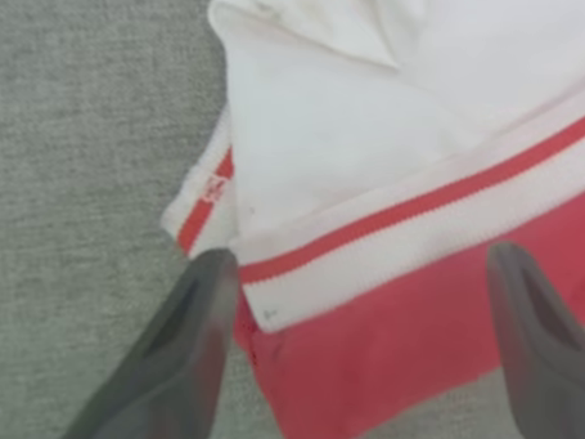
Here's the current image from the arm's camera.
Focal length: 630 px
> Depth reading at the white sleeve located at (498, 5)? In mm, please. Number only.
132
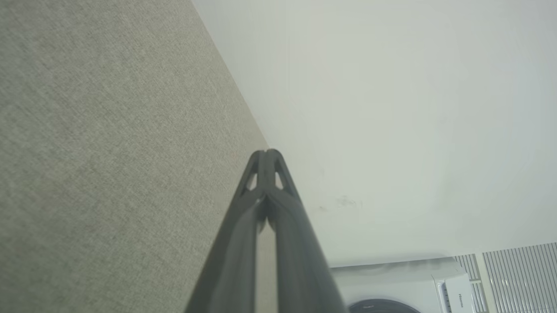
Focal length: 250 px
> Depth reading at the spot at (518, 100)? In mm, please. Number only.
634
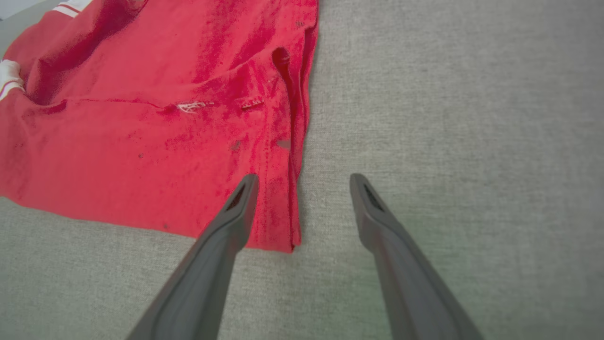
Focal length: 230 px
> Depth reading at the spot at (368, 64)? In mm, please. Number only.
152
